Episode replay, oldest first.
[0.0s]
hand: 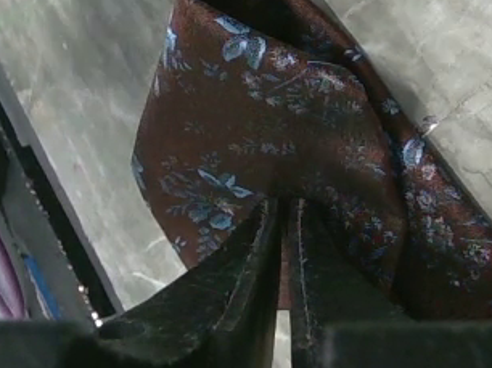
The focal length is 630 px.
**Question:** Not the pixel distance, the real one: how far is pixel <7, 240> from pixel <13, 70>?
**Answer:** Just about 13.7 centimetres.

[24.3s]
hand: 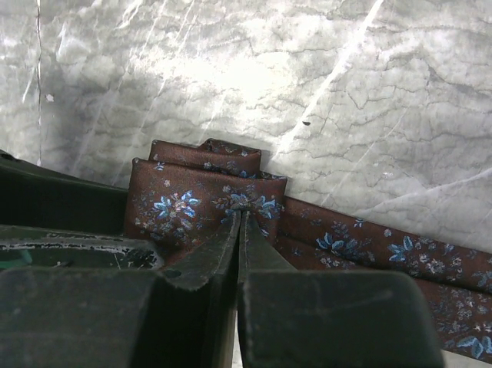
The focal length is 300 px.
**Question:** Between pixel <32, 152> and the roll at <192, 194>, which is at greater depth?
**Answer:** Pixel <32, 152>.

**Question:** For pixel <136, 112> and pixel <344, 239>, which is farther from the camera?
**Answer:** That would be pixel <136, 112>.

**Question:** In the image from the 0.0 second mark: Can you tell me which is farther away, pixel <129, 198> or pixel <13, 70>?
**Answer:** Looks like pixel <13, 70>.

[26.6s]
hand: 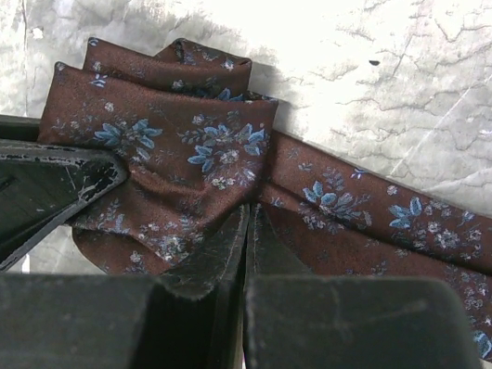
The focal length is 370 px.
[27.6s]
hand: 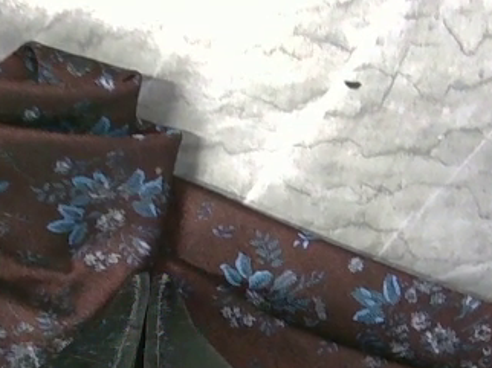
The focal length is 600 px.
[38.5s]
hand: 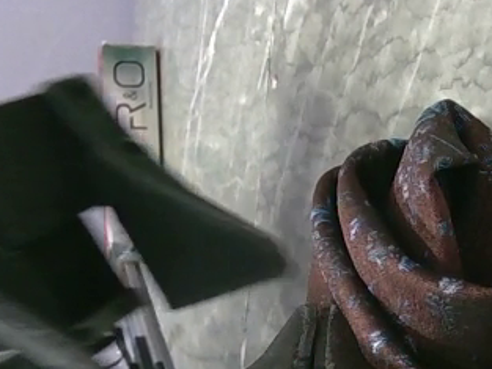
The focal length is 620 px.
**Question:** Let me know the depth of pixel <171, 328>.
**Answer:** Roughly 52.3 centimetres.

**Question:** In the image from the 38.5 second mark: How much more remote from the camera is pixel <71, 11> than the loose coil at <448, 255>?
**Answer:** 65.6 centimetres more distance.

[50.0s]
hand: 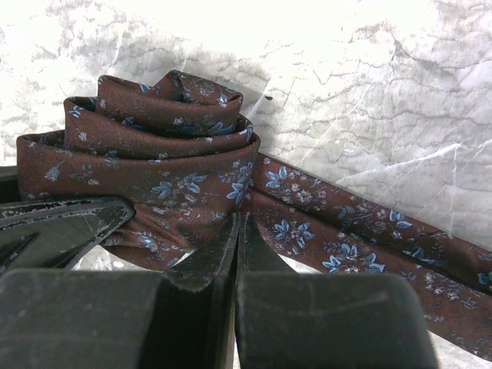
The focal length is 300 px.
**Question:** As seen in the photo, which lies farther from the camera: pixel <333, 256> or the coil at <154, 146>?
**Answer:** That would be pixel <333, 256>.

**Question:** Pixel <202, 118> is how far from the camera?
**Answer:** Around 11.5 centimetres.

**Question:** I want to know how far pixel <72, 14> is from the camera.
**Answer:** I'd say 15.0 centimetres.

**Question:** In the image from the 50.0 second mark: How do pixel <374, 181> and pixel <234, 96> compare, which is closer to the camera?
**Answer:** Going with pixel <234, 96>.

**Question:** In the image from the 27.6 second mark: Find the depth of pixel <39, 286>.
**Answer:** That's 14.1 centimetres.

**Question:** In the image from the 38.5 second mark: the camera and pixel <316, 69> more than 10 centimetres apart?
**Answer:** yes

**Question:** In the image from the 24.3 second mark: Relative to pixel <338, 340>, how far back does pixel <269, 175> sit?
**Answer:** Looks like 11.9 centimetres.

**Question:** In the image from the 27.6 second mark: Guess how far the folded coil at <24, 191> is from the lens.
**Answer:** About 13.3 centimetres from the camera.

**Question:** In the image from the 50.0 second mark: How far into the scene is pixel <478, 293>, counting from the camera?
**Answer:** 14.2 centimetres, roughly.

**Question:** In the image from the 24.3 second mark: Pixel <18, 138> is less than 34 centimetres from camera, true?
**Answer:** yes

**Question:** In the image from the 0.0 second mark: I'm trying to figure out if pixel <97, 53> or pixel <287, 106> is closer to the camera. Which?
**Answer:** I'd say pixel <287, 106>.

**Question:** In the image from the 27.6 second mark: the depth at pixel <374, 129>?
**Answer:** Roughly 14.8 centimetres from the viewpoint.

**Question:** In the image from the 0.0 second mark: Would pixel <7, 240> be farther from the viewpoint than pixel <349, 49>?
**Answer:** yes

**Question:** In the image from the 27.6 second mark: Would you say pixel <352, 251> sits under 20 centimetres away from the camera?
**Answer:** yes

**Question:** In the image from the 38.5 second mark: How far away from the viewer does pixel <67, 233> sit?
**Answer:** I'd say 24.9 centimetres.

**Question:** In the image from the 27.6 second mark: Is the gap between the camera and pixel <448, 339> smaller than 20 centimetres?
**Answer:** yes

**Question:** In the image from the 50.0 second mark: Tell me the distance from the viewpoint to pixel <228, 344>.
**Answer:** Somewhere near 7.4 centimetres.

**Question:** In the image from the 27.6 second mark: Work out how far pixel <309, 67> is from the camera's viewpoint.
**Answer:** I'd say 14.9 centimetres.

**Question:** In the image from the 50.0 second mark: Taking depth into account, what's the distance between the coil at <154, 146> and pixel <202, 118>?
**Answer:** Best guess: 2.1 centimetres.

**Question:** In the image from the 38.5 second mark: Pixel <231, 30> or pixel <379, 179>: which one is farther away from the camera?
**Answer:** I'd go with pixel <231, 30>.

